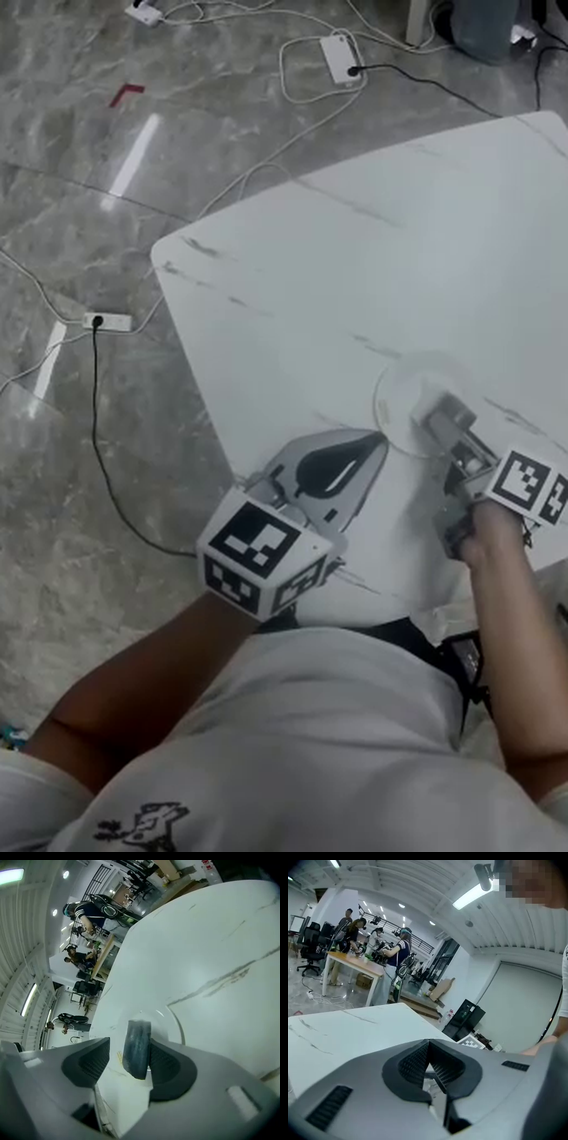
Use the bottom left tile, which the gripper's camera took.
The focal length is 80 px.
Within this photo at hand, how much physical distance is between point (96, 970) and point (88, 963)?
0.545 meters

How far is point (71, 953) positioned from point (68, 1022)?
188.7 cm

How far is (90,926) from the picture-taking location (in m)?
0.685

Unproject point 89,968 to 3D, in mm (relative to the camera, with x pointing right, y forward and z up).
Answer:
(-1192, 1680, 761)

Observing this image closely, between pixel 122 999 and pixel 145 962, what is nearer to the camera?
pixel 145 962

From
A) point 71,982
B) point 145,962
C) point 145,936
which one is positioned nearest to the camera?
point 145,962

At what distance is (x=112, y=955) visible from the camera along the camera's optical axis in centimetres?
225.3

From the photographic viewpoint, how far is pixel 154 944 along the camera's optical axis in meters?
0.191

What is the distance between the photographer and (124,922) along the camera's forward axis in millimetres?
799

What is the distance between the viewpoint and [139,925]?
30.0 centimetres

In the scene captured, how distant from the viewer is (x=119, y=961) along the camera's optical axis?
36.0cm

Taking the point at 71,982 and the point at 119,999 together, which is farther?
the point at 71,982

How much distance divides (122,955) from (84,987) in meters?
2.989

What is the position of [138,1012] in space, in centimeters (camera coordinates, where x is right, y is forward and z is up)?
(-0.4, 17.7, -2.8)

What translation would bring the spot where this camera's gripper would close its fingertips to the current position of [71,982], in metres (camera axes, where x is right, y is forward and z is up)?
(-3.412, 3.186, 0.928)

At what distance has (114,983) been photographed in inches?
13.23

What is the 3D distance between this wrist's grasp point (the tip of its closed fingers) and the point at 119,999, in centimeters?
17.1

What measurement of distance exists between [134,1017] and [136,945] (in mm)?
249

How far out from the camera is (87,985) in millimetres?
2650

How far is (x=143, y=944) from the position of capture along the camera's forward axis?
0.233m

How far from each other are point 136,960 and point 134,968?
0.087 ft

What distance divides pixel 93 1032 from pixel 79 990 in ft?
9.518

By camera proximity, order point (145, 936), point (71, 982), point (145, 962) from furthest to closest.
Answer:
point (71, 982) > point (145, 936) > point (145, 962)

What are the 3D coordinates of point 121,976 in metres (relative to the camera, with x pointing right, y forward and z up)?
(-0.067, 0.296, 0.089)

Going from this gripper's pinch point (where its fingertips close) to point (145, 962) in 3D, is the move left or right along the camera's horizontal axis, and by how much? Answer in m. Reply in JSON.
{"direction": "right", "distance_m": 0.038}
